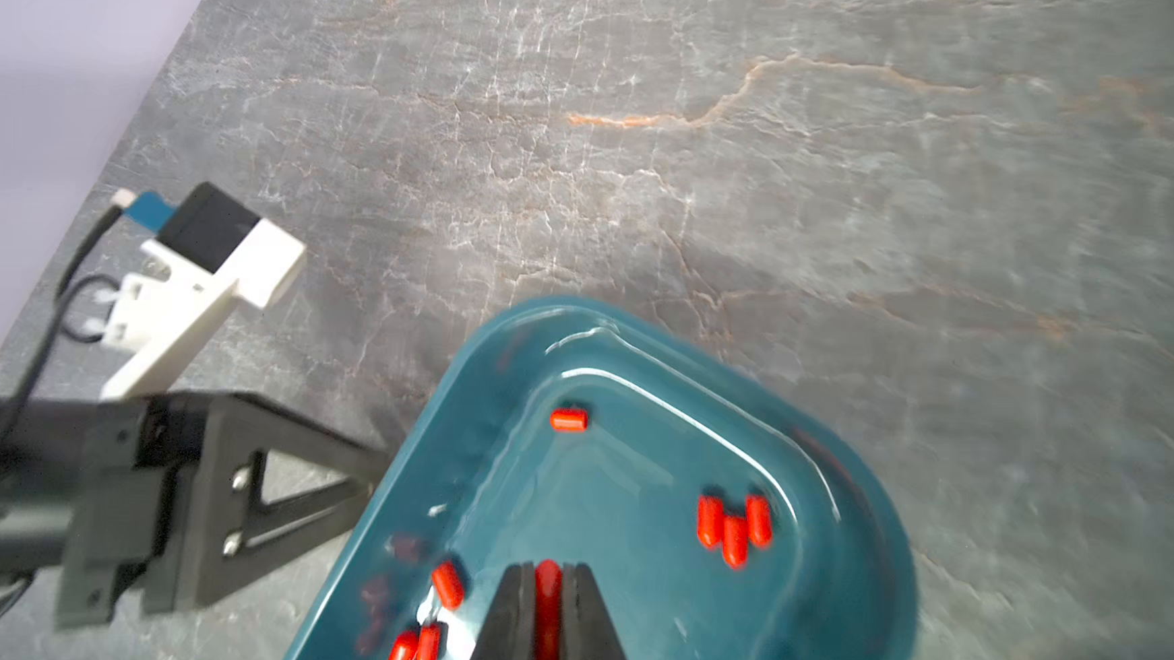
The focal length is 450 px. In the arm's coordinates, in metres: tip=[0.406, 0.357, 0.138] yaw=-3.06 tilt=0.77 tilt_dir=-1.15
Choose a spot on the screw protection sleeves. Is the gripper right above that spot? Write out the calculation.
Screw protection sleeves: at (548, 594)
Spot straight below the gripper: (544, 596)
Offset right in the image: about 0.004 m
Offset up in the image: about 0.003 m
Image right, in the arm's axes = (cos(yaw), sin(yaw)) = (cos(-3.06), sin(-3.06)) = (-0.997, -0.082)
Image up, in the arm's axes = (-sin(yaw), cos(yaw)) = (0.082, -0.997)
Move = offset right * image right + offset up * image up = 0.004 * (-0.997, -0.082) + 0.003 * (0.082, -0.997) = (-0.004, -0.003) m
Goal = tip + move = (0.406, 0.357) + (-0.004, -0.003) = (0.402, 0.354) m
Length of the move = sqrt((-0.004)^2 + (-0.003)^2) = 0.005 m
Lined up (within 0.02 m)? 0.005 < 0.02, so yes
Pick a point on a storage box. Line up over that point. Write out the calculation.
Storage box: at (879, 560)
Spot straight below the gripper: (544, 596)
Offset right in the image: about 0.082 m
Offset up in the image: about 0.000 m
Image right, in the arm's axes = (cos(yaw), sin(yaw)) = (cos(-3.06), sin(-3.06)) = (-0.997, -0.082)
Image up, in the arm's axes = (-sin(yaw), cos(yaw)) = (0.082, -0.997)
Move = offset right * image right + offset up * image up = 0.082 * (-0.997, -0.082) + 0.000 * (0.082, -0.997) = (-0.082, -0.007) m
Goal = tip + move = (0.406, 0.357) + (-0.082, -0.007) = (0.324, 0.350) m
Length of the move = sqrt((-0.082)^2 + (-0.007)^2) = 0.082 m
Lined up before the move (within 0.02 m)? 0.082 >= 0.02, so no
